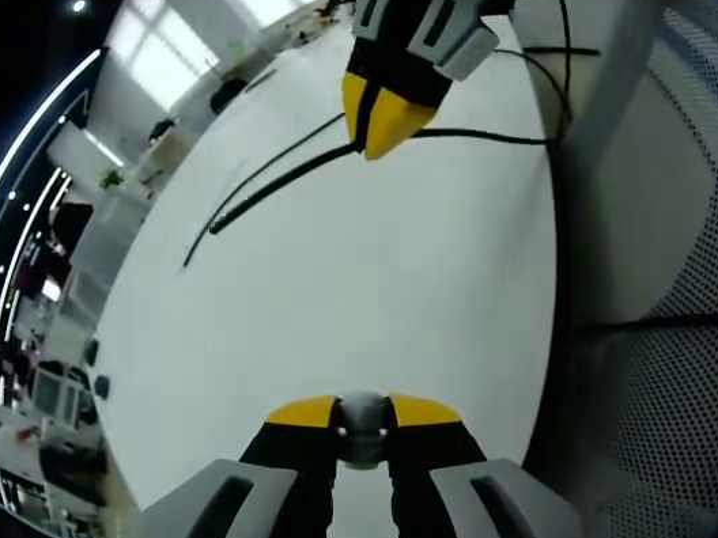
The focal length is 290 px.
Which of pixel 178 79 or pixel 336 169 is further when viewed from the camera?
pixel 178 79

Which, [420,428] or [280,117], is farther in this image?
[280,117]

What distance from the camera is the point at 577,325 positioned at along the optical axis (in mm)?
162

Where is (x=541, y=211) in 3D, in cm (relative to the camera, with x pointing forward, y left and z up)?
(21.3, -16.1, 5.1)

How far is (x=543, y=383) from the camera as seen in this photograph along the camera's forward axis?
15.7 cm

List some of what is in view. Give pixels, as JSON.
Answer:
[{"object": "small grey cable gland", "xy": [359, 425]}]

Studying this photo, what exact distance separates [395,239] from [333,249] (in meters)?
0.069

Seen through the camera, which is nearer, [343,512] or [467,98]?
[343,512]

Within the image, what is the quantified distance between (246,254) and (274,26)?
2654 mm

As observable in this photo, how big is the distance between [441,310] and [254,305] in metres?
0.216

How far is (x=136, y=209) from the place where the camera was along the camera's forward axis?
3.414 ft

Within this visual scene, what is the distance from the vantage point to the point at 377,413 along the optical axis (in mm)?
100

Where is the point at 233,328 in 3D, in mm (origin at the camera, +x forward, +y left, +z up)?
(324, 154, -73)

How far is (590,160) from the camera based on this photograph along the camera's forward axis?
200 millimetres

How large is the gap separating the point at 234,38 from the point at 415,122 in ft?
10.126

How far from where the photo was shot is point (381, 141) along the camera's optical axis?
0.137m

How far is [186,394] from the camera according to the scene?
12.32 inches

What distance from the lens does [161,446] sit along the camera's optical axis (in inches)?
11.53
